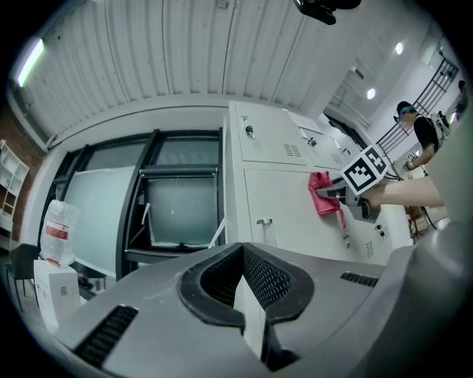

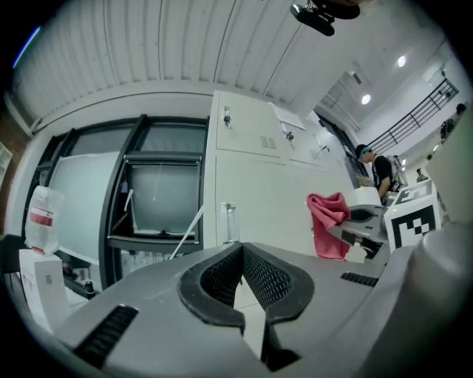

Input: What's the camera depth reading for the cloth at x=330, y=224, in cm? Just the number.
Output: 14.1
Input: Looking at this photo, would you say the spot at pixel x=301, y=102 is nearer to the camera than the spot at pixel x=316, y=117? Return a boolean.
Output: True
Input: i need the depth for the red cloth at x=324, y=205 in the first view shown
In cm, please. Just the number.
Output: 28.0
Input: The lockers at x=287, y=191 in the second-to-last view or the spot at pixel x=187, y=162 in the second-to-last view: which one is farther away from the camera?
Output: spot at pixel x=187, y=162 in the second-to-last view
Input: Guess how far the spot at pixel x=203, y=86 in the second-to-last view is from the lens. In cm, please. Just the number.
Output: 113.2
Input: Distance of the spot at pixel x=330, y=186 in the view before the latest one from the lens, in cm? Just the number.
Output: 26.9
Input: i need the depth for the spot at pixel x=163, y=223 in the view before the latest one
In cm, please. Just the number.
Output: 102.8
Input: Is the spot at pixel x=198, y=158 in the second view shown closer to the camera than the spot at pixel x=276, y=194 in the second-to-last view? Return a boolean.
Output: False
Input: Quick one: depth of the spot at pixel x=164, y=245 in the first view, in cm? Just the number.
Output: 99.4
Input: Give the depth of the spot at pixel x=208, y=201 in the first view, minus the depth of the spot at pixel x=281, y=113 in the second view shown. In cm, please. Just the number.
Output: 56.5
